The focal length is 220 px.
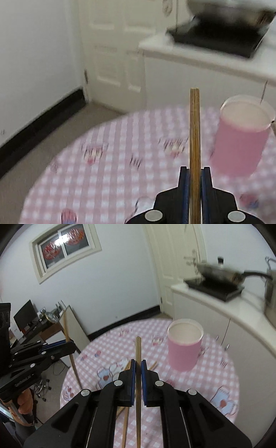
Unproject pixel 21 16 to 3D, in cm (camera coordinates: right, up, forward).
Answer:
(-82.6, 61.8, 123.4)

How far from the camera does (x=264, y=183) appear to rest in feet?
0.980

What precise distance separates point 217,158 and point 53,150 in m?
1.360

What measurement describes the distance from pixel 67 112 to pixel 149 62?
1.291m

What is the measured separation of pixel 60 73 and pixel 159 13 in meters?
0.955

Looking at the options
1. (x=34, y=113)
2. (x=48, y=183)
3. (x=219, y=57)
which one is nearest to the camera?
(x=48, y=183)

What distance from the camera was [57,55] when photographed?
5.223 feet

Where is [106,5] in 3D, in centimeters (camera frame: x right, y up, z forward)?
(-23.6, 67.2, 129.4)

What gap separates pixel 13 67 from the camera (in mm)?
1327

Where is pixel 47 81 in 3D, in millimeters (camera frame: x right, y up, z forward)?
(-712, 234, 1599)

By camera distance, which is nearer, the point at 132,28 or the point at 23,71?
the point at 132,28

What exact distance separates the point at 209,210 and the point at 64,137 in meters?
1.598

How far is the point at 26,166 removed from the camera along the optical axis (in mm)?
1375

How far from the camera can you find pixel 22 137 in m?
1.510

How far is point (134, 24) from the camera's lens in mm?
1240

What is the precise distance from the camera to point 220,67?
21.20 inches

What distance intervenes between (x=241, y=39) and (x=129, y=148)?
0.458 m

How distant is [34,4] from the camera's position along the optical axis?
4.166 feet

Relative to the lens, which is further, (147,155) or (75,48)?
(75,48)

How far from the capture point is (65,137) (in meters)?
1.553

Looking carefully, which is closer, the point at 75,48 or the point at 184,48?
the point at 184,48

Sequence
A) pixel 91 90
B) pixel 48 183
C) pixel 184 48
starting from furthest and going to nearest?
pixel 91 90
pixel 184 48
pixel 48 183

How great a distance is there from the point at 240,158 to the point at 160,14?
0.998m
